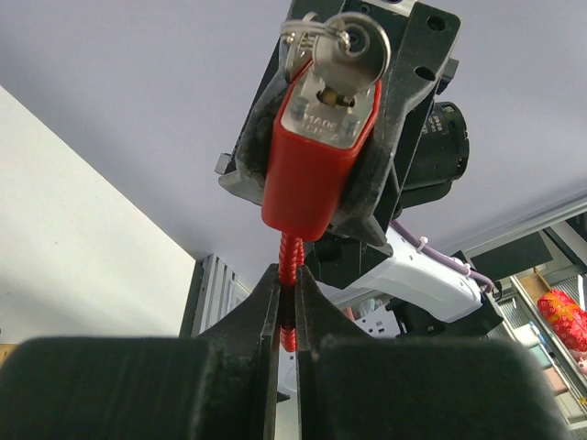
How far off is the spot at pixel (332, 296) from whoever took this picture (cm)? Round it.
about 91 centimeters
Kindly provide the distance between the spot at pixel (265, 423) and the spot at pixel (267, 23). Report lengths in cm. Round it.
about 58 centimeters
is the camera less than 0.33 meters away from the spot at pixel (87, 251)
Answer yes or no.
no
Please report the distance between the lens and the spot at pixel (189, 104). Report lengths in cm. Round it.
about 60 centimeters
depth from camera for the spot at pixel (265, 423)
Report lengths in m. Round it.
about 0.07 meters
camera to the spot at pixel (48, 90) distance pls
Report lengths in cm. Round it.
about 56 centimeters
